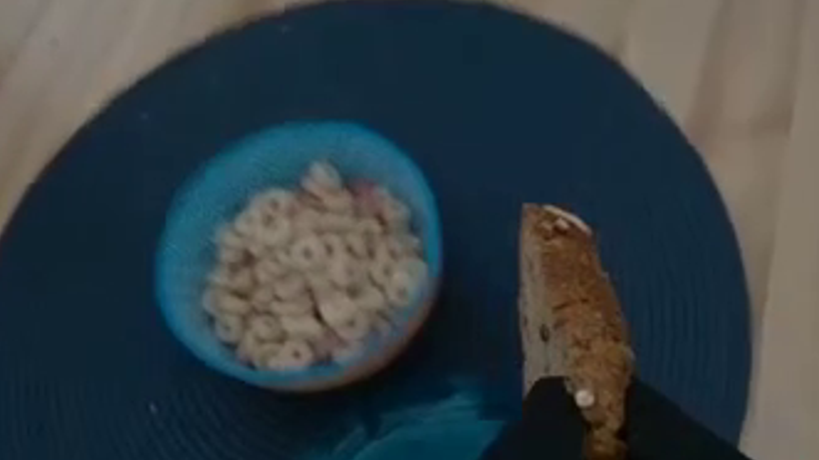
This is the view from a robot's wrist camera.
Can you tell whether the bowl at pixel <265, 161> is broader than 58 millimeters?
A. Yes
B. No
=> A
Could you estimate how far the bowl at pixel <265, 161> is from the camera?
A. 366 millimeters
B. 167 millimeters
C. 803 millimeters
D. 1760 millimeters
=> A
